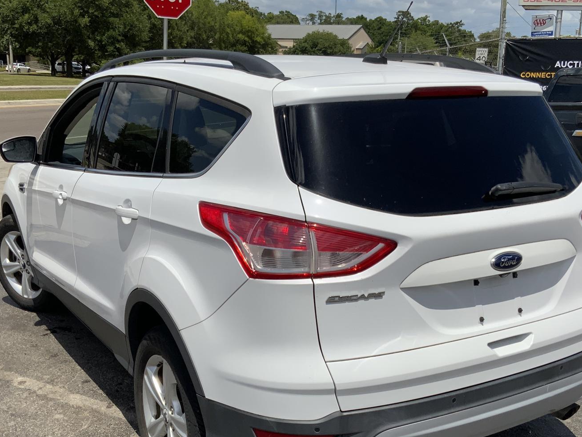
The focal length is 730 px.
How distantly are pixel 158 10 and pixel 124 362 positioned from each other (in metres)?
8.80

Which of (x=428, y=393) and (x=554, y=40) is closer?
(x=428, y=393)

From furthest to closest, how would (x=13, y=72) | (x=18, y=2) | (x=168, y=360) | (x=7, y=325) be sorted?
(x=13, y=72) > (x=18, y=2) > (x=7, y=325) > (x=168, y=360)

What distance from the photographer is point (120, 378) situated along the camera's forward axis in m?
4.40

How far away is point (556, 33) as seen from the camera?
4219 cm

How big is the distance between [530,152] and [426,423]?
122 centimetres

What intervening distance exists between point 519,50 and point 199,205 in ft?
68.7

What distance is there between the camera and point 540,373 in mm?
2776

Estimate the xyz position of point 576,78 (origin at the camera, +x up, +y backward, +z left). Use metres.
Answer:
(1.81, -9.43, -3.70)

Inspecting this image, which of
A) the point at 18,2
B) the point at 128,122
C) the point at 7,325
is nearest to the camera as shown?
the point at 128,122

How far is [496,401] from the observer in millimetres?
2663

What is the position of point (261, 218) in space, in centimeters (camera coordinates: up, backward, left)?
(0, -250, 10)

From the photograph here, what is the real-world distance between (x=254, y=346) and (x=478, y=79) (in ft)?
4.82

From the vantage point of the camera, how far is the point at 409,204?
255 centimetres

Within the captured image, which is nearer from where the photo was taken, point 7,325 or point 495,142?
point 495,142

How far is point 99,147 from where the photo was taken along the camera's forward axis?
3917 mm

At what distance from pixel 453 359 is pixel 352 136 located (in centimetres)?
87

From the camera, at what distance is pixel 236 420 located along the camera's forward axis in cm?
254

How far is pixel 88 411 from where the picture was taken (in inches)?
156

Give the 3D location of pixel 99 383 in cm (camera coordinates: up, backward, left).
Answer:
(-98, -434, 114)

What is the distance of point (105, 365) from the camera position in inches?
181

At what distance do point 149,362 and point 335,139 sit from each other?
4.30ft

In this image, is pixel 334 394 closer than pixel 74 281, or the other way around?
pixel 334 394
